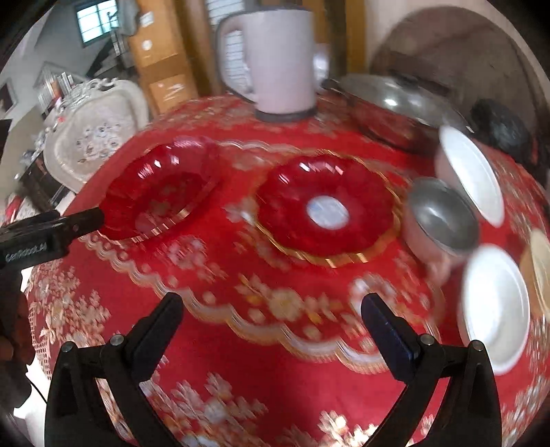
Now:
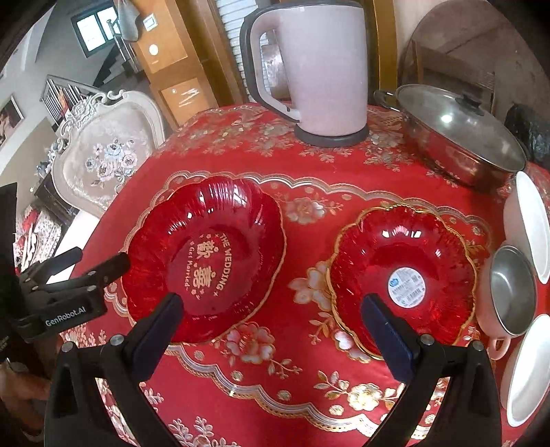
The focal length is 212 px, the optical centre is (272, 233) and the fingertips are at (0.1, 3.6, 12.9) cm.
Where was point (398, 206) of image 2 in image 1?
[323, 153]
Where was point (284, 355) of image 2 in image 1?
[212, 260]
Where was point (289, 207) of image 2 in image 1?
[236, 160]
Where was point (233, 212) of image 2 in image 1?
[192, 163]
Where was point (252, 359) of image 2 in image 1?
[186, 266]
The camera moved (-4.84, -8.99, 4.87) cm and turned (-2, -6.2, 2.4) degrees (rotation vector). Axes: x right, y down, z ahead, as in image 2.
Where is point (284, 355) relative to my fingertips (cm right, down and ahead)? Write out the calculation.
Same point in image 1: (212, 260)
Lens distortion: too large to triangulate
Estimated depth ≈ 17.5 cm
Right of the camera ≈ 1.0 cm
Down from the camera ≈ 11.4 cm
From the fingertips = (right, down, depth) - fingertips = (1.0, 11.4, 17.5) - (0.1, 3.6, 12.9) = (0.9, 7.8, 4.6) cm
If I closed now, would that point be between the fingertips? no
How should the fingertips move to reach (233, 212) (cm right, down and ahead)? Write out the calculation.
Same point in image 1: (192, 163)
Lens distortion: too large to triangulate
Estimated depth ≈ 26.7 cm
Right of the camera = (x - centre x) × depth / focal length = (233 - 272) × 26.7 / 212 = -4.9 cm
Down from the camera = (y - centre y) × depth / focal length = (212 - 233) × 26.7 / 212 = -2.6 cm
From the fingertips = (right, down, depth) - fingertips = (-4.9, -2.6, 26.7) - (0.1, 3.6, 12.9) = (-5.0, -6.2, 13.8) cm
If I closed now, would that point be between the fingertips? no
